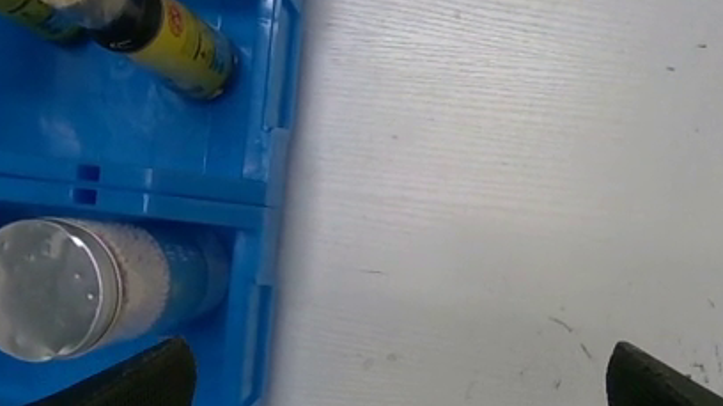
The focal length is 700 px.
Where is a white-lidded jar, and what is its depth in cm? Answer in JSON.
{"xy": [62, 286], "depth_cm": 26.9}
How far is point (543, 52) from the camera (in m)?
0.405
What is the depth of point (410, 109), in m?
0.411
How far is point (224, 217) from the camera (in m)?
0.340
